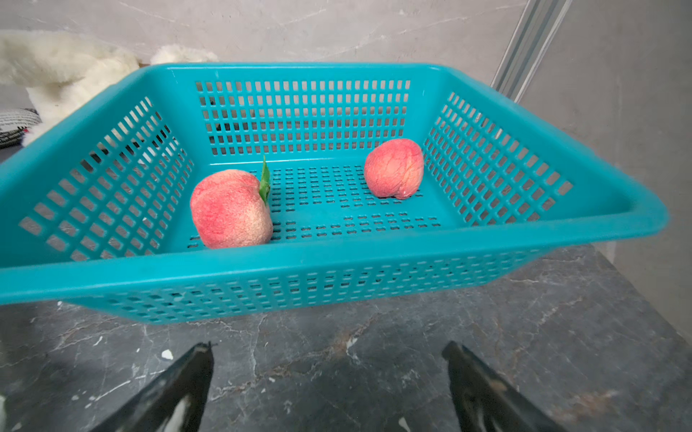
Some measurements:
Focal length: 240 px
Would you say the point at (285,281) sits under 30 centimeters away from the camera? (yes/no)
yes
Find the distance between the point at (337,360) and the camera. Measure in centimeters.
I'd say 16.8 centimeters.
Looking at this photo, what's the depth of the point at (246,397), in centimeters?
Its depth is about 15.2 centimeters.
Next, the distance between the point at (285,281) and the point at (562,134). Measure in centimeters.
Best guess: 22.6 centimeters.
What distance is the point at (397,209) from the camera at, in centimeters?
26.7 centimeters, roughly.
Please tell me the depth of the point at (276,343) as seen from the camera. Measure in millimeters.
Roughly 173 millimeters from the viewpoint.
